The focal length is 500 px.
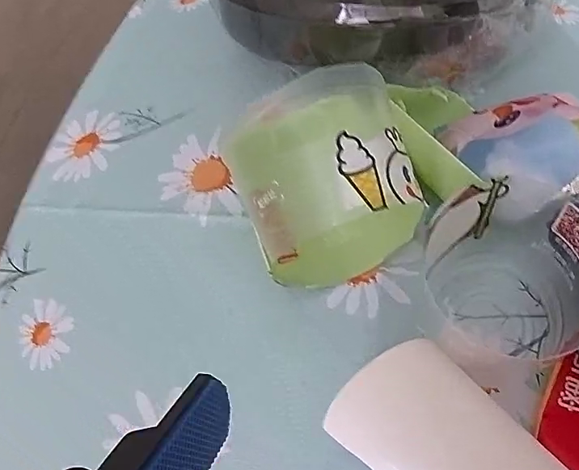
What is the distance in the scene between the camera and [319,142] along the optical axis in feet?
0.578

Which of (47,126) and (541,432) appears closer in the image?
(541,432)

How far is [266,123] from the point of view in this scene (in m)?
0.183

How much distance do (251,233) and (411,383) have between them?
12.9cm

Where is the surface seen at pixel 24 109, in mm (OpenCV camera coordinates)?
(-336, -148, 539)

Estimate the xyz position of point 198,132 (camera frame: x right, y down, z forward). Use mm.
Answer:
(-58, -62, 302)

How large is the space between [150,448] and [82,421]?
0.541 feet

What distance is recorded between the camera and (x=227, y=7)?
0.883 ft

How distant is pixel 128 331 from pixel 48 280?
0.223ft

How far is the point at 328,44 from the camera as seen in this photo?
255 mm

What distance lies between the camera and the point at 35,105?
1.828 ft

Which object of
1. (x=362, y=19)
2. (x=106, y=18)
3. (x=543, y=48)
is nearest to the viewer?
(x=362, y=19)

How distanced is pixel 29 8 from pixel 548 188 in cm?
59.7

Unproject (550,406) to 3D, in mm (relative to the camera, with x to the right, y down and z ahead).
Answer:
(105, 73, 178)

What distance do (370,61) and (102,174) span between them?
176 millimetres

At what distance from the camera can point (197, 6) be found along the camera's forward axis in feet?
1.261

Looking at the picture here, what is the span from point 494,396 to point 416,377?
6.4 cm

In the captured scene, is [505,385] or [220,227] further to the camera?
[220,227]

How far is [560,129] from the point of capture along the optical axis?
0.195m

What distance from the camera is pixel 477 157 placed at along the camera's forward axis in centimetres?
21.7

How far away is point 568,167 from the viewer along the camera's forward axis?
192 mm

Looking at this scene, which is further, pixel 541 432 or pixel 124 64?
pixel 124 64

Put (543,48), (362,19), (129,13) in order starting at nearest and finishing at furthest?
(362,19), (543,48), (129,13)
